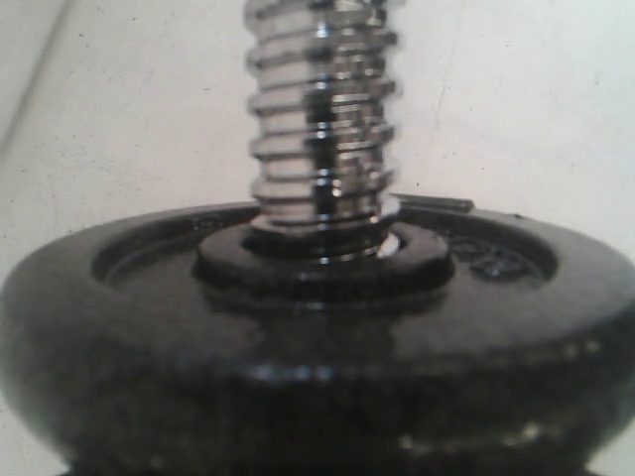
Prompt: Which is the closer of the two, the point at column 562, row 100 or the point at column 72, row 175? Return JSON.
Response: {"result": "point at column 72, row 175"}

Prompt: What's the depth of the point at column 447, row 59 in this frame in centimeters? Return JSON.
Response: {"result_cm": 19.5}

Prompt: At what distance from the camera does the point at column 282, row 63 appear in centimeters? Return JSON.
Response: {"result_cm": 8.4}

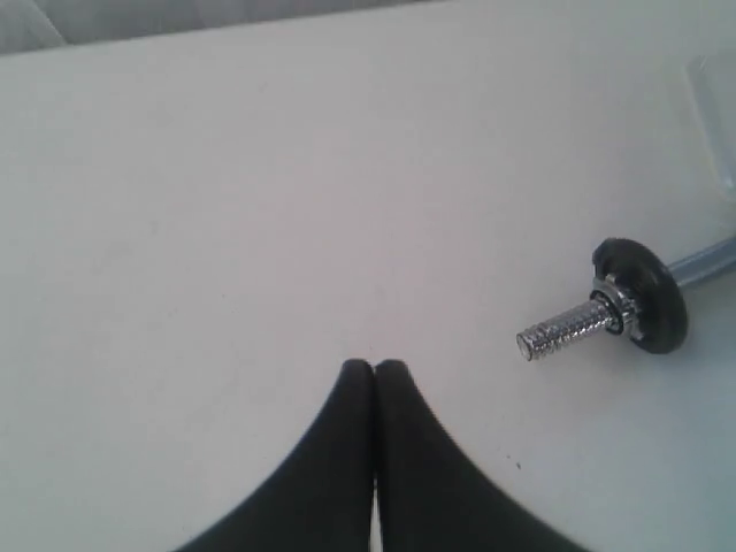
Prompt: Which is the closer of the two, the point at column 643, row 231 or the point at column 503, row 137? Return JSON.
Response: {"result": "point at column 643, row 231"}

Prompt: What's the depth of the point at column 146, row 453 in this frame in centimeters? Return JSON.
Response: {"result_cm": 47.7}

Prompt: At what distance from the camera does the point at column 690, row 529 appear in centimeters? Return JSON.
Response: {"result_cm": 39.7}

